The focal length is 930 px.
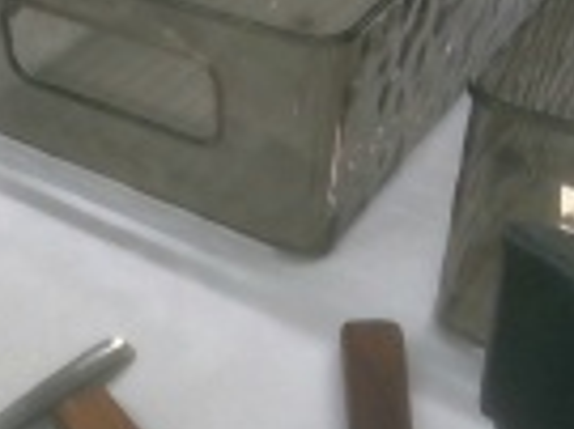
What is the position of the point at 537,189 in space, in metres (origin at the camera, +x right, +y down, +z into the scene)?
(0.056, -0.006, 0.225)

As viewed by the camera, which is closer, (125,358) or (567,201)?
(567,201)

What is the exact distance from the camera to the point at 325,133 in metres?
0.260

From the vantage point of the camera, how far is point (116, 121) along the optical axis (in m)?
0.292

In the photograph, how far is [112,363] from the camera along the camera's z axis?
24.9 cm

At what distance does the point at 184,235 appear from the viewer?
0.964 ft

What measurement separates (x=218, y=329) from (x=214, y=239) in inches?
1.48

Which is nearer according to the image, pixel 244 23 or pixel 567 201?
pixel 567 201

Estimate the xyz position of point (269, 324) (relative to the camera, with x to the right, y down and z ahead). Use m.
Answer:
(-0.006, 0.031, 0.266)

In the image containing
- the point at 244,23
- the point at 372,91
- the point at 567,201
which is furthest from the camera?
the point at 372,91

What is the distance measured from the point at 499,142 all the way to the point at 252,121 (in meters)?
0.071

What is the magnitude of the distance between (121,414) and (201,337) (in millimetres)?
41

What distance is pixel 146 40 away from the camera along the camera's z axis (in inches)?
10.40

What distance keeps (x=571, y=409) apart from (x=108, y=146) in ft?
0.766

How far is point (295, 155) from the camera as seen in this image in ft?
0.869

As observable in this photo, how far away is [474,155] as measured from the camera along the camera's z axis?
0.756 ft

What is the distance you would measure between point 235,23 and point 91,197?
92 mm

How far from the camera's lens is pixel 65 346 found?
10.05 inches

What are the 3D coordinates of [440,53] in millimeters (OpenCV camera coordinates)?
(48, -53, 316)

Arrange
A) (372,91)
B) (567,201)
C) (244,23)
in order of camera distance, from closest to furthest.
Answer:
(567,201) → (244,23) → (372,91)

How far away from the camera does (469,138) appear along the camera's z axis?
229 mm

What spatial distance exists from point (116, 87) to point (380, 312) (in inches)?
5.02
